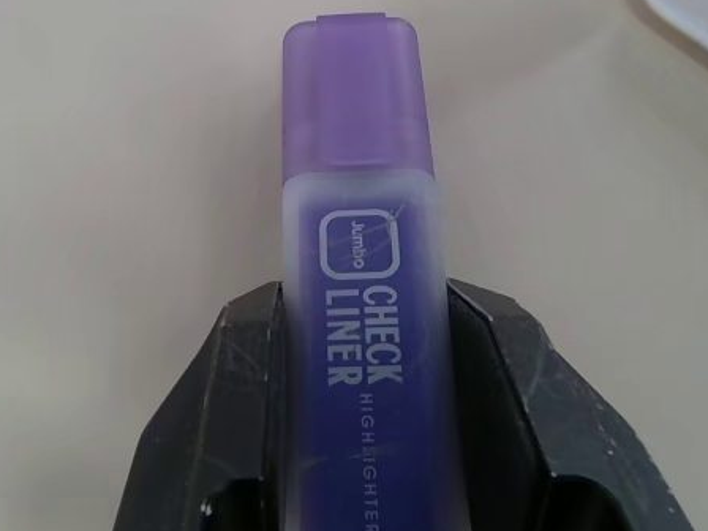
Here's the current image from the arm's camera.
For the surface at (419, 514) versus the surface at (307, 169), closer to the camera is the surface at (419, 514).
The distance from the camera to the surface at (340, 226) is 0.087 m.
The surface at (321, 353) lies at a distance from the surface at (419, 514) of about 0.023 m.
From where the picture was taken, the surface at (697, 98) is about 0.123 m away.
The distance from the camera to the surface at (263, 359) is 0.073 m.
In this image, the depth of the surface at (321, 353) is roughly 0.081 m.
